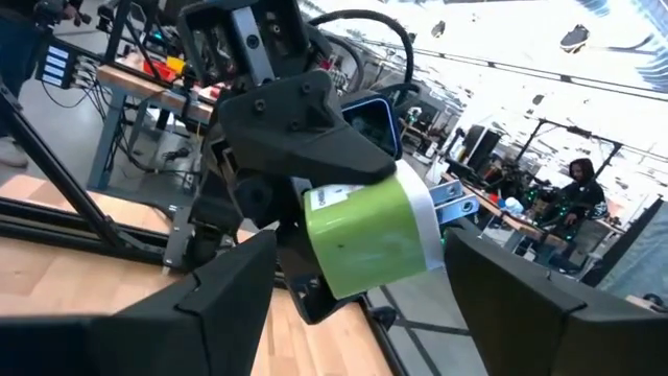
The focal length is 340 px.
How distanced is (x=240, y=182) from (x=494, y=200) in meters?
3.74

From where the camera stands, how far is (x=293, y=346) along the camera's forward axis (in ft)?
1.88

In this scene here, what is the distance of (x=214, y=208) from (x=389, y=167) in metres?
0.52

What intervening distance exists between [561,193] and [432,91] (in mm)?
2500

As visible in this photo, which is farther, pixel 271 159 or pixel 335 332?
pixel 335 332

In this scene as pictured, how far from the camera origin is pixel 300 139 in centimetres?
13.7

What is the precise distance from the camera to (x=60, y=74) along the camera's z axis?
1548 mm

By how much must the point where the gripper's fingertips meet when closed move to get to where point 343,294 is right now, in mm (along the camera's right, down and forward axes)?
(-7, 16, 0)

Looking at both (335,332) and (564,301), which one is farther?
(335,332)

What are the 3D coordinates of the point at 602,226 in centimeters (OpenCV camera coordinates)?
(278.7, 41.3, 346.2)

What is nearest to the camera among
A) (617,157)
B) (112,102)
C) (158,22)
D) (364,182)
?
(364,182)

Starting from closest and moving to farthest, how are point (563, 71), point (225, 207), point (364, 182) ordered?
point (364, 182) → point (225, 207) → point (563, 71)

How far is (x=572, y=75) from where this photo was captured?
4110 millimetres

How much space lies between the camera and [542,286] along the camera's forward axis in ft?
0.22

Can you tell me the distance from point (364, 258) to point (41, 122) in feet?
8.85

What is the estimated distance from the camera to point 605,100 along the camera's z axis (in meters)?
3.93

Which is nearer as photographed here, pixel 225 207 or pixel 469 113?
pixel 225 207

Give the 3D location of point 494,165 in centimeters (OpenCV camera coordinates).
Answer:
(199.6, -25.3, 416.9)

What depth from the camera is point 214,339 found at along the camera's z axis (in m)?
0.06

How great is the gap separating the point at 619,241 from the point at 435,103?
2.94m

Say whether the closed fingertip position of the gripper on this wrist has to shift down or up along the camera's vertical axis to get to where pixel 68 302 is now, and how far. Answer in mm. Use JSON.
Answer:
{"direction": "down", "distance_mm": 141}

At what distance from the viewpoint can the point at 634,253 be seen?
9.739ft

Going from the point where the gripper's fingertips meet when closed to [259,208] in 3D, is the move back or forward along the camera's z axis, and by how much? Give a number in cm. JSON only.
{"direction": "forward", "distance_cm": 8.0}

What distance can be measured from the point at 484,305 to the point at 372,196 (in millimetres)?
43

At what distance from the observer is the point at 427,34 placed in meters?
5.37

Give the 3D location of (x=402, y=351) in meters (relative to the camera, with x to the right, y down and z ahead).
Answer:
(0.434, 1.023, 2.091)

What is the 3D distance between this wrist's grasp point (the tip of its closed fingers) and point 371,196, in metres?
0.02
